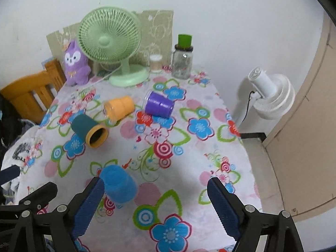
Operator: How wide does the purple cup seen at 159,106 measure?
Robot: 3.0 inches
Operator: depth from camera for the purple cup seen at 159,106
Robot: 15.2 inches
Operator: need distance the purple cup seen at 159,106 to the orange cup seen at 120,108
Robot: 4.3 inches
